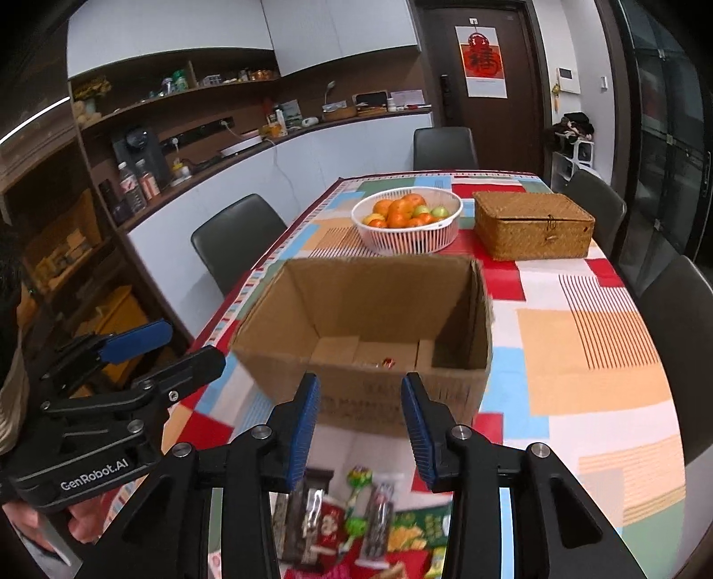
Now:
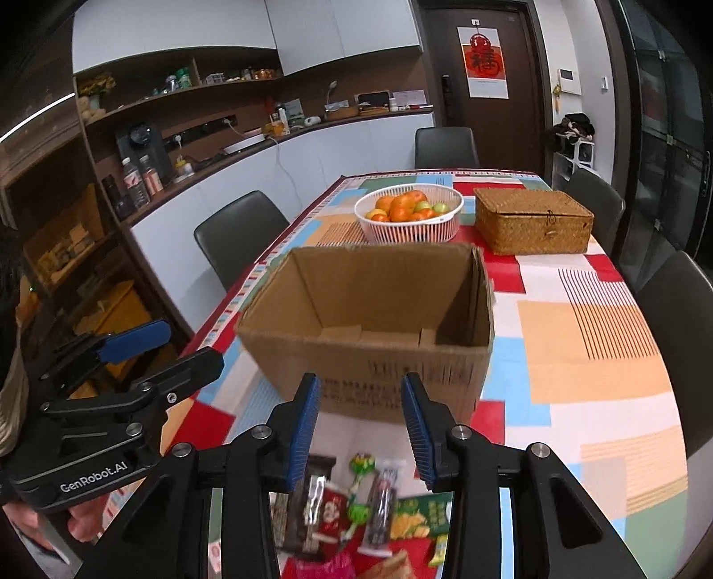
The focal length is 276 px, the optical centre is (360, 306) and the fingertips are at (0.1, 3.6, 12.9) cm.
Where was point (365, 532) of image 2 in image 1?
[362, 544]
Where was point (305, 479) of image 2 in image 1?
[303, 491]
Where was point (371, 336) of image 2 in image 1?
[368, 349]
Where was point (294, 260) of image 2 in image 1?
[289, 272]
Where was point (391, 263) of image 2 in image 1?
[388, 274]
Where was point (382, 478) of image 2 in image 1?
[379, 492]
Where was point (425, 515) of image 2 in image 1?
[422, 528]
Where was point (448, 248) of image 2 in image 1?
[447, 260]
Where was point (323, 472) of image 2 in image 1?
[321, 486]
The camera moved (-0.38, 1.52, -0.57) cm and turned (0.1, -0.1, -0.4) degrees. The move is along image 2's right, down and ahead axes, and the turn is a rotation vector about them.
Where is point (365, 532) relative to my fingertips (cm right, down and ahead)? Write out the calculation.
In image 1: (362, 544)
Lens distortion: too large to triangulate
Estimated depth ≈ 19.1 cm
Right of the camera ≈ 0.4 cm
Down from the camera ≈ 20.8 cm
From the fingertips = (right, down, depth) - fingertips = (0.4, 20.8, 19.1) - (0.1, 3.6, 12.9) = (0.3, 17.2, 6.2) cm
Between the fingers? no
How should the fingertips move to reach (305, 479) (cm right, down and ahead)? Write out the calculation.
In image 1: (303, 491)
Lens distortion: too large to triangulate
Estimated depth ≈ 24.1 cm
Right of the camera ≈ -5.7 cm
Down from the camera ≈ 17.8 cm
From the fingertips = (right, down, depth) - fingertips = (-5.7, 17.8, 24.1) - (0.1, 3.6, 12.9) = (-5.8, 14.2, 11.2) cm
Between the fingers? no
